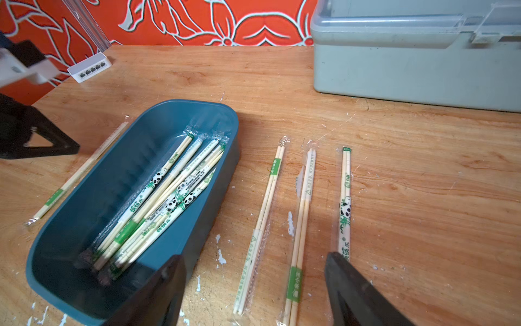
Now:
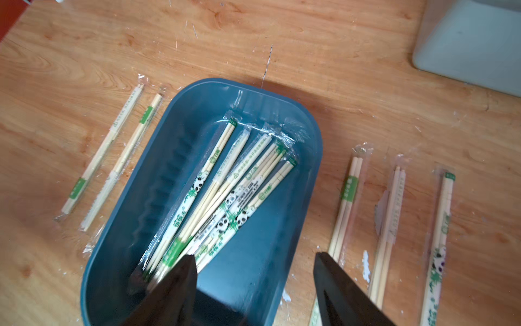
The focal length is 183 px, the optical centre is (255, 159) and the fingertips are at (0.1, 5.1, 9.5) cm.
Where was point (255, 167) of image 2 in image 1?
[204, 161]
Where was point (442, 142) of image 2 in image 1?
[341, 131]
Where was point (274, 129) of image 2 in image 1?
[219, 135]
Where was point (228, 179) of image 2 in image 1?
[181, 173]
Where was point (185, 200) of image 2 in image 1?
[143, 190]
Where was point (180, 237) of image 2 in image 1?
[133, 218]
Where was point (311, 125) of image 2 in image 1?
[233, 117]
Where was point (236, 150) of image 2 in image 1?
[191, 152]
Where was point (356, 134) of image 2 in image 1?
[281, 134]
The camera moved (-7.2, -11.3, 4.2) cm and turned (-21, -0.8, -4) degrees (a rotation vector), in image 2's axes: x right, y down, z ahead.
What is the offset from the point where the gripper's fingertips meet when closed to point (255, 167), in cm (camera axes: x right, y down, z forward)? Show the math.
In image 1: (204, 161)
Lens distortion: small
Corrected for the turn = (204, 161) rotated by (21, 0.8, 4) degrees = (206, 87)
Disparity in y = 87 − 167 = -80 px
Pixels from centre = 87 − 159 = -72 px
Depth = (focal length × move down − pixels from centre × move ahead) ÷ disparity = (183 × (-11.3) − (-72) × 4.2) ÷ (-80) = (-2067.9 − (-302.4)) ÷ (-80) = -1765.5 ÷ (-80) = 22.1 cm
Right of the camera = (x − centre x) × depth ÷ focal length = (255 − 255) × 22.1 ÷ 183 = 0.0 cm
Down from the camera = (y − centre y) × depth ÷ focal length = (167 − 159) × 22.1 ÷ 183 = 1.0 cm
From the fingertips = (right, down, depth) − fingertips = (0.0, 1.0, 22.1) − (0.1, 5.1, 9.5) = (-0.1, -4.1, 12.6) cm
Would the fingertips close on that exact spot? no
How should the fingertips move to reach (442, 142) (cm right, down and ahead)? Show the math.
In image 1: (341, 131)
Lens distortion: small
Corrected for the turn = (341, 131) rotated by (21, 0.8, 4) degrees = (360, 62)
Disparity in x = 360 − 442 = -82 px
Pixels from centre = 360 − 255 = 105 px
Depth = (focal length × move right − pixels from centre × move ahead) ÷ disparity = (183 × (-7.2) − 105 × 4.2) ÷ (-82) = (-1317.6 − 441) ÷ (-82) = -1758.6 ÷ (-82) = 21.4 cm
Right of the camera ≈ 22.1 cm
Down from the camera ≈ -1.8 cm
From the fingertips = (right, down, depth) − fingertips = (22.1, -1.8, 21.4) − (0.1, 5.1, 9.5) = (22.0, -6.9, 11.9) cm
Would the fingertips close on that exact spot? no
